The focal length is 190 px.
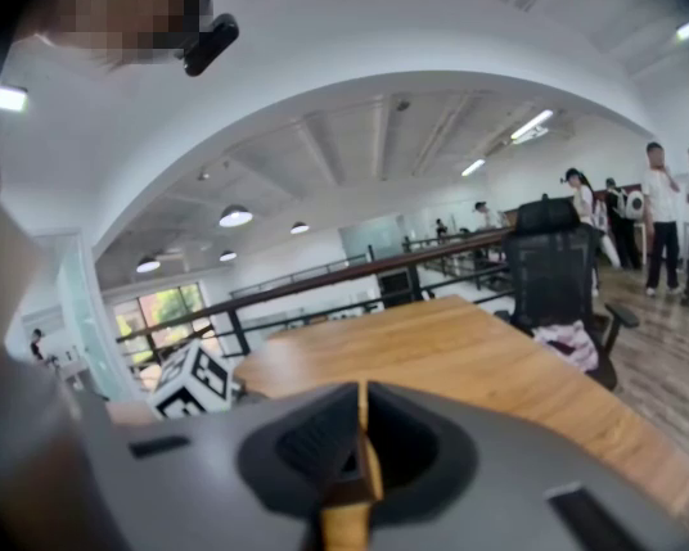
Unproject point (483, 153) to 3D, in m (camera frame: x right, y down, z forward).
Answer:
(3.652, -3.376, 3.994)

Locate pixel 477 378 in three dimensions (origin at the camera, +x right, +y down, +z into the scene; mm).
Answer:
(277, 215, 318)

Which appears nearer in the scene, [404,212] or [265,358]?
[265,358]

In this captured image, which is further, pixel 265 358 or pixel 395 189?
pixel 395 189

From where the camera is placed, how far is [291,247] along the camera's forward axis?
6487 millimetres

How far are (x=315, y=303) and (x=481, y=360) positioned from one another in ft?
19.575

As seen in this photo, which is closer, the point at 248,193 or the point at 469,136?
the point at 469,136

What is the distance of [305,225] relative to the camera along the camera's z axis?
5718mm

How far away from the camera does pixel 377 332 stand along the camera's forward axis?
68.8 cm

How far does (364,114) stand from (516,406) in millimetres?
4291

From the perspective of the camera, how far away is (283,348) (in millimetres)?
762

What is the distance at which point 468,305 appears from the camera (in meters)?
0.681

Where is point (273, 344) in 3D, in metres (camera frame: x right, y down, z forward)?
(-0.329, 0.312, 0.830)

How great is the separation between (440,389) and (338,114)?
410.6 cm

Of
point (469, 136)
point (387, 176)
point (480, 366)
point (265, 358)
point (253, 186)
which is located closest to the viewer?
point (480, 366)

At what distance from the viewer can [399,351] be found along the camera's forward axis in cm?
52.3

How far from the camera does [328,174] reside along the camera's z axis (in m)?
5.091

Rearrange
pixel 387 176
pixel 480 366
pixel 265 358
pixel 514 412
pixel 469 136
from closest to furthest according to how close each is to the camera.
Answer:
pixel 514 412
pixel 480 366
pixel 265 358
pixel 469 136
pixel 387 176

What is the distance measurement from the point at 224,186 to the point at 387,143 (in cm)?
398.1

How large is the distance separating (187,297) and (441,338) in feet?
23.881

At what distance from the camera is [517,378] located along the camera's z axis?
26.8 cm

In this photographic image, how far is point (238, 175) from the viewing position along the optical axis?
12.824 feet

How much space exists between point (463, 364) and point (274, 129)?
4.076 m
